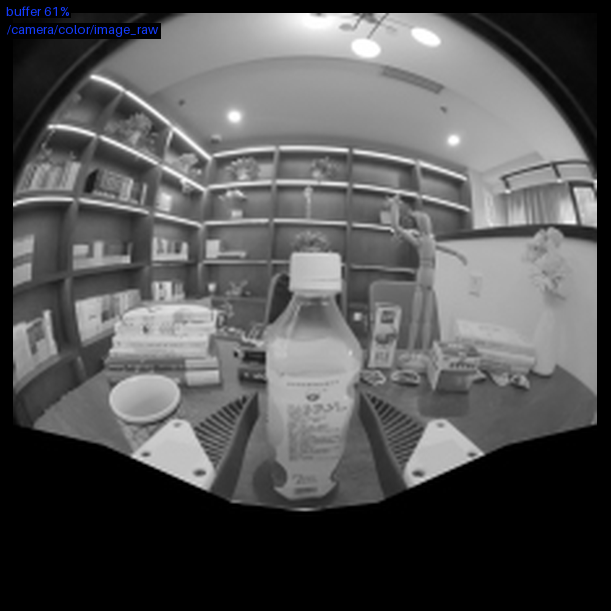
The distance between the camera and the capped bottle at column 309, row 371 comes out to 0.12 m.
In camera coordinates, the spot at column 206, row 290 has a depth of 2.57 m.
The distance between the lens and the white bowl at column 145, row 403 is 0.18 m.
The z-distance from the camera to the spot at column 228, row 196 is 2.25 m.
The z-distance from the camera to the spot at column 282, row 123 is 1.87 m.
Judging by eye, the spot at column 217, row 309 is 2.60 m from the camera.
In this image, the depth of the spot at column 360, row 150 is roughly 2.08 m.
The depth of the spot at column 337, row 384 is 0.12 m.
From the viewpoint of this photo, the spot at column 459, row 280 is 0.99 m away.
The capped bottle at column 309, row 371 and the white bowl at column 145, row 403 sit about 0.20 m from each other.
